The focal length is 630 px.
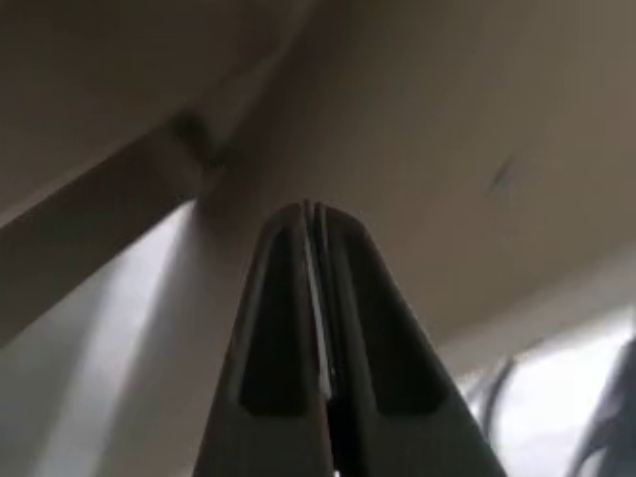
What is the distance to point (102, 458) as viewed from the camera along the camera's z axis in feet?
2.31

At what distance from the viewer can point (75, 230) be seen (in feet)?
2.16

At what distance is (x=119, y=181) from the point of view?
2.343ft

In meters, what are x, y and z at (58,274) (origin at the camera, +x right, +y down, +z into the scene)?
(-0.269, 0.038, 0.628)

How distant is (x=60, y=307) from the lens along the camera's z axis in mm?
781

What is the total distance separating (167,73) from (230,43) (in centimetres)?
8.4

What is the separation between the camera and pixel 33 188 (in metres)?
0.35

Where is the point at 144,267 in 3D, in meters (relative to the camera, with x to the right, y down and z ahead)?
(-0.241, 0.040, 0.854)

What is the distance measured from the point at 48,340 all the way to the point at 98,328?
64 mm

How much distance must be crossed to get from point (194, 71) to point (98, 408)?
0.47m

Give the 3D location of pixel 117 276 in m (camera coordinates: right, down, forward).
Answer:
(-0.274, 0.052, 0.837)

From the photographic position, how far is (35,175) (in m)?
0.36

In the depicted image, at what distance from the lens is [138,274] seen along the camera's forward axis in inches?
33.39

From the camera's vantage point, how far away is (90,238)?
0.67m

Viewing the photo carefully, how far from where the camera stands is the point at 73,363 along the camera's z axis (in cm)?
75.4
